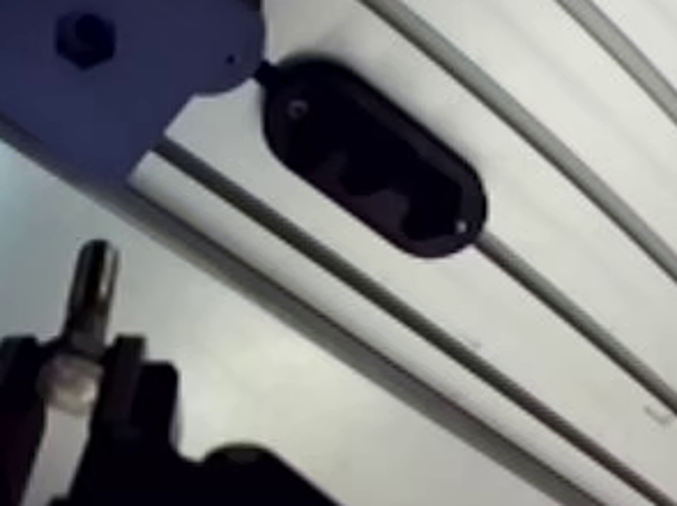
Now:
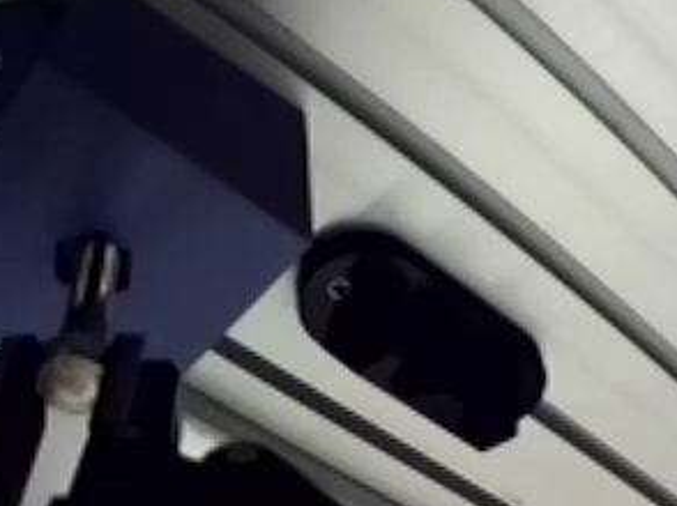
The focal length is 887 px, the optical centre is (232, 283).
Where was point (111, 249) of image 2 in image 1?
[102, 25]
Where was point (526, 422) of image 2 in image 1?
[469, 251]
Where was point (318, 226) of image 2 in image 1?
[276, 53]
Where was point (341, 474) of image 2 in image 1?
[309, 309]
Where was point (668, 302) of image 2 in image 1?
[598, 140]
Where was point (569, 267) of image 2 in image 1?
[505, 106]
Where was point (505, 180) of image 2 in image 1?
[439, 17]
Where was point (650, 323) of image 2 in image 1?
[582, 160]
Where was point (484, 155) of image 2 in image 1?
out of view
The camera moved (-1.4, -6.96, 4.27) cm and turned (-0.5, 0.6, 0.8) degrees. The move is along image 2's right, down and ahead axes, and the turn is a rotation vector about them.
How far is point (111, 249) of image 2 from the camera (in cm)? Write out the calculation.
In image 1: (102, 25)
Lens distortion: too large to triangulate
Depth ≈ 20.3 cm
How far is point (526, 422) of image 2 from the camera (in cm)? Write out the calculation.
In image 1: (469, 251)
Lens distortion: too large to triangulate
Depth ≈ 32.8 cm
